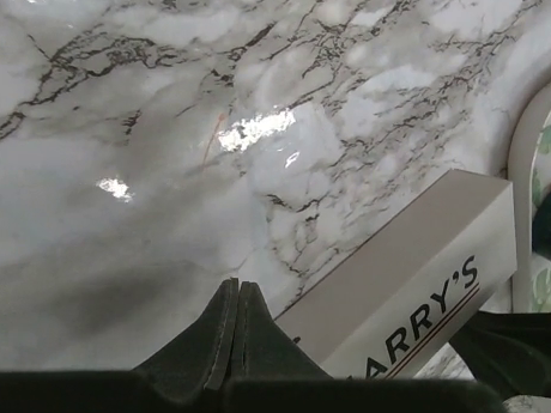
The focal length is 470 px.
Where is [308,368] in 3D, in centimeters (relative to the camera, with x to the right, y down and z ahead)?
(0.6, 2.8, 8.1)

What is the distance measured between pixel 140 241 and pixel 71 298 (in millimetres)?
28

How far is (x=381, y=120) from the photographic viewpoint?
20.3 cm

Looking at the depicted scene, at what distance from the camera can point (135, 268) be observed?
153 millimetres

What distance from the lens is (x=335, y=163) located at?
0.194m

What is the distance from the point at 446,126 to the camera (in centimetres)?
23.2

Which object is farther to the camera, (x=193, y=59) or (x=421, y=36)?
(x=421, y=36)

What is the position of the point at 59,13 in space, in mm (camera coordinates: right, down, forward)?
(-56, -50, 121)

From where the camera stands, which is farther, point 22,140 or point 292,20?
point 292,20

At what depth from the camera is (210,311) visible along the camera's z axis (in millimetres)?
113

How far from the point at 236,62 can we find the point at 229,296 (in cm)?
7.7

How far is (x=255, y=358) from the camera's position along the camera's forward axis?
0.277 feet

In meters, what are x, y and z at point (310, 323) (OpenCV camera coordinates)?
(0.014, 0.048, 0.191)

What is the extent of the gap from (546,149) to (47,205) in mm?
283

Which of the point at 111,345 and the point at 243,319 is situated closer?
the point at 243,319

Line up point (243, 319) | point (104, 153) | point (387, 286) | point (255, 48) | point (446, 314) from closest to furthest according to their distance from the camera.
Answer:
point (243, 319), point (104, 153), point (255, 48), point (387, 286), point (446, 314)

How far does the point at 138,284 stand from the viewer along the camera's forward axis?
155mm

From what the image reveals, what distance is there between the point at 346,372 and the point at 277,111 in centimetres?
10.3

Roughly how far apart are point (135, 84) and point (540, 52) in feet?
0.757

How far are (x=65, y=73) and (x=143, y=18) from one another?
2.7cm

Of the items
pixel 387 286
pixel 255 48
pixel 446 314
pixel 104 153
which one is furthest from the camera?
pixel 446 314

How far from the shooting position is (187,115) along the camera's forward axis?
0.150 m

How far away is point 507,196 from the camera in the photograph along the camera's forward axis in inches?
8.84
